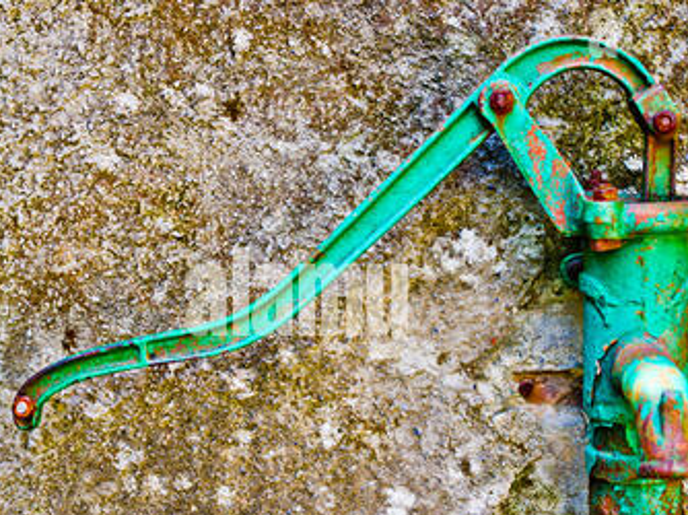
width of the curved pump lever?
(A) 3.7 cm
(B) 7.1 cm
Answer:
A
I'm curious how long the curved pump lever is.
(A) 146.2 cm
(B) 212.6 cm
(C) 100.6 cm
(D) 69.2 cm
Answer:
D
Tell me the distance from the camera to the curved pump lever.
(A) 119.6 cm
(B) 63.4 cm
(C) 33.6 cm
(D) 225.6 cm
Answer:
A
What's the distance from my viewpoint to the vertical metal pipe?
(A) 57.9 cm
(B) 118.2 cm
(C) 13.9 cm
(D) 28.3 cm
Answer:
B
